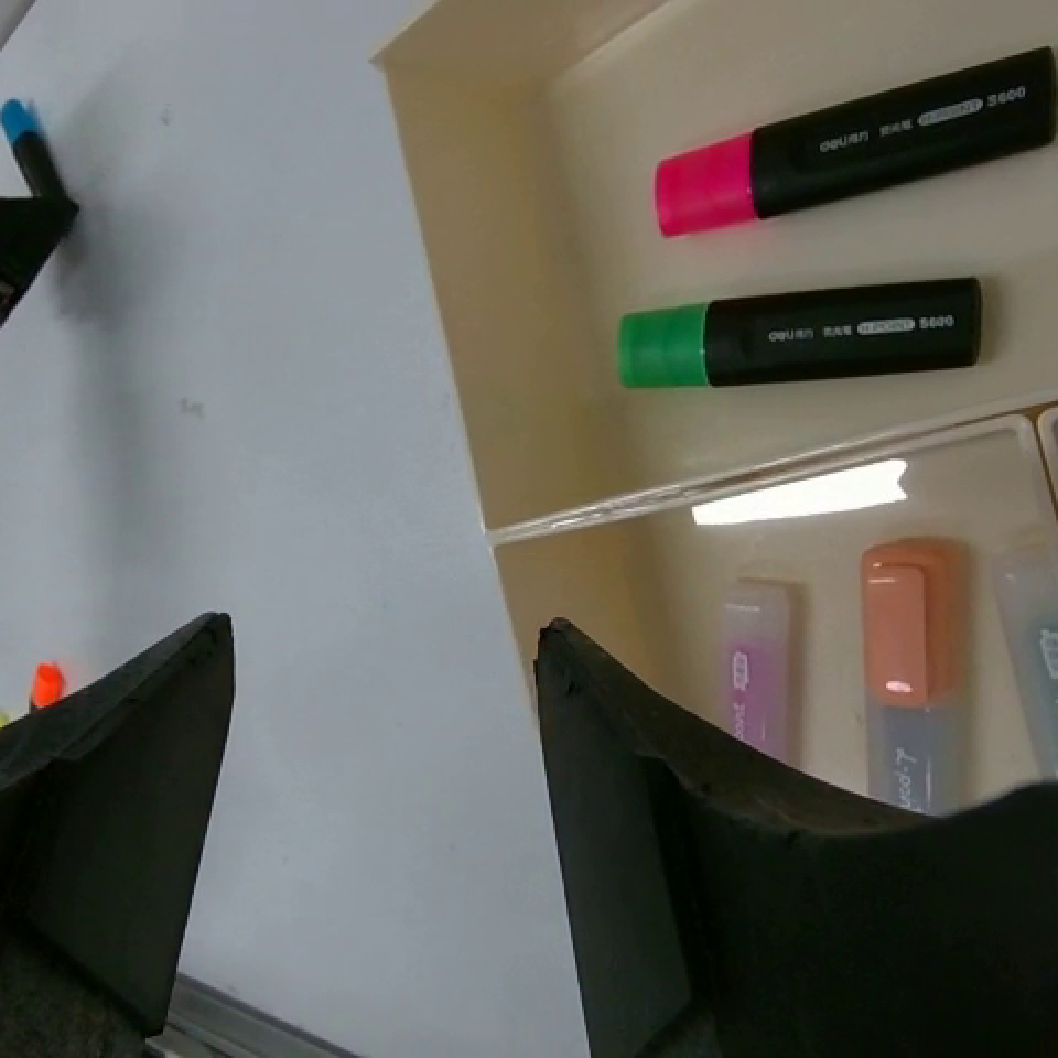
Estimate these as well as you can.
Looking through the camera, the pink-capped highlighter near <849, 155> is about 23.8cm away.
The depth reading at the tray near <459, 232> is 29.1cm.
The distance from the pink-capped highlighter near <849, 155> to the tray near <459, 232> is 11.8cm.
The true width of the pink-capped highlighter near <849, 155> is 2.5cm.
